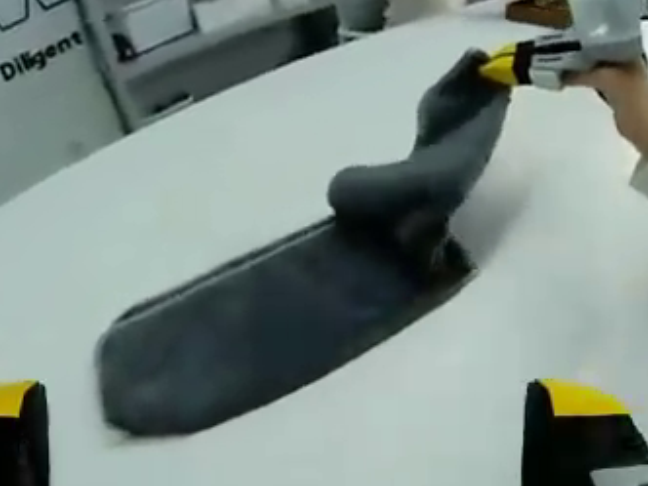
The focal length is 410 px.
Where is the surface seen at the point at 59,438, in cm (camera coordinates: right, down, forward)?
(-24.4, 19.5, 30.4)

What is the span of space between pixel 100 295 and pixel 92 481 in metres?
0.243

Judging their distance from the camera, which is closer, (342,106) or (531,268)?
(531,268)

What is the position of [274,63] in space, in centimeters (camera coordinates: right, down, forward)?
(-34.0, -128.0, 274.8)

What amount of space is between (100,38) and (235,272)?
170.9 centimetres

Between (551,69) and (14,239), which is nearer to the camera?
(551,69)

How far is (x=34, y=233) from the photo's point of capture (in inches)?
23.30

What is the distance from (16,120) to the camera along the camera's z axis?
1841mm

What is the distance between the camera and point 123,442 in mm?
302

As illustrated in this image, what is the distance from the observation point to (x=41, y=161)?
2.057 m

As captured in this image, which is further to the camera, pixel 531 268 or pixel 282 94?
pixel 282 94

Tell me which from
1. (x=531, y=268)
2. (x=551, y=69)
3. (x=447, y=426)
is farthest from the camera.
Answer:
(x=531, y=268)

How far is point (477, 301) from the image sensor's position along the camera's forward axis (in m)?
0.367

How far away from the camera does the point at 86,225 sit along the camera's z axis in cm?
58.1

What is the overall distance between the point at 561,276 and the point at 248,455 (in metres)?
0.329

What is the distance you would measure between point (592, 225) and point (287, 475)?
405 millimetres

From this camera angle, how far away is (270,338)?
362 mm

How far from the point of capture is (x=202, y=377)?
1.099 feet

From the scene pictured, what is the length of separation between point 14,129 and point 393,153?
234.0 cm

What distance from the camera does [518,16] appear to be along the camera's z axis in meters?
1.083

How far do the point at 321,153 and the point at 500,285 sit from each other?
1.158 feet

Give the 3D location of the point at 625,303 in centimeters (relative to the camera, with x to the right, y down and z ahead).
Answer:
(29.5, 6.5, 32.2)

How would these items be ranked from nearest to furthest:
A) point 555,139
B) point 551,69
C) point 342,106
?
point 551,69 < point 555,139 < point 342,106
